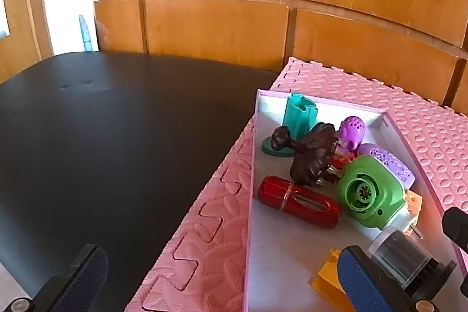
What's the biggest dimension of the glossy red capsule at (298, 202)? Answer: The overall length of the glossy red capsule at (298, 202) works out to 70mm.
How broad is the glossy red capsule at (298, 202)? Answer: To grasp the glossy red capsule at (298, 202), the gripper must open about 25mm.
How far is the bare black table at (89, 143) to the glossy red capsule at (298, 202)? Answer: Taking depth into account, the bare black table at (89, 143) and the glossy red capsule at (298, 202) are 287mm apart.
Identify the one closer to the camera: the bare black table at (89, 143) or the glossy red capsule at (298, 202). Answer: Between the bare black table at (89, 143) and the glossy red capsule at (298, 202), the lens is nearest to the glossy red capsule.
